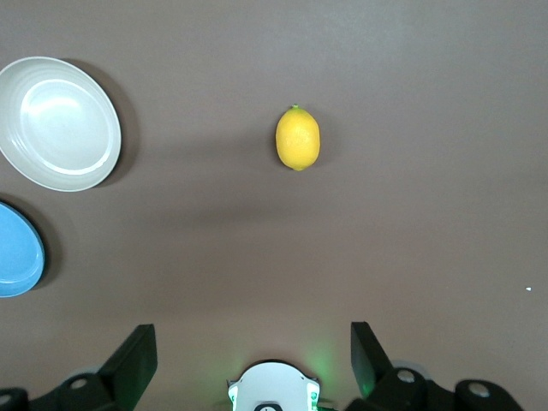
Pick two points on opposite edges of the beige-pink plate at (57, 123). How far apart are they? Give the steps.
Actual span ≈ 20.1 cm
Edge pixels: (60, 60), (60, 191)
Apparent span = 191 - 60 = 131 px
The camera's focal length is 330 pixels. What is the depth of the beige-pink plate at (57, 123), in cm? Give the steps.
Depth = focal length * actual span / apparent span = 330 * 20.1 / 131 = 50.6 cm
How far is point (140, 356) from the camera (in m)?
0.13
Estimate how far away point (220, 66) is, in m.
0.48
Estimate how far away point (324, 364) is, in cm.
66.8
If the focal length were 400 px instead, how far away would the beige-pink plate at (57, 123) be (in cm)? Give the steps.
Depth = focal length * actual span / apparent span = 400 * 20.1 / 131 = 61.4 cm
